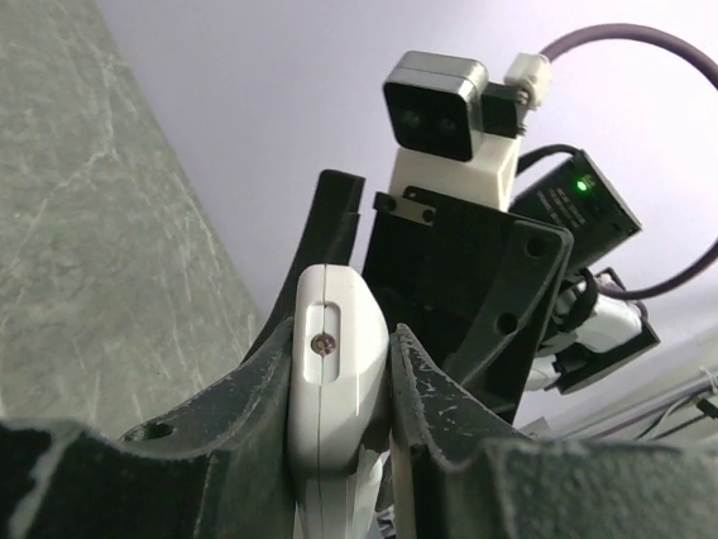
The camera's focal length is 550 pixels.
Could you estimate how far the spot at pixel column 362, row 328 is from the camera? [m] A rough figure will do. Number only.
0.12
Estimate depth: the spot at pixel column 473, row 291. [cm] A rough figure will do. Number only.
24
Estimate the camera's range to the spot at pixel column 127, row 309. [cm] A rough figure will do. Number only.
50
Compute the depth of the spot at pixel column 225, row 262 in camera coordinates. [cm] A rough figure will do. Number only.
78
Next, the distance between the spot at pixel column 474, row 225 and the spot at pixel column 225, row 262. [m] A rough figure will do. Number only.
0.59
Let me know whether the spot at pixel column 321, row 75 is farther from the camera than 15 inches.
yes
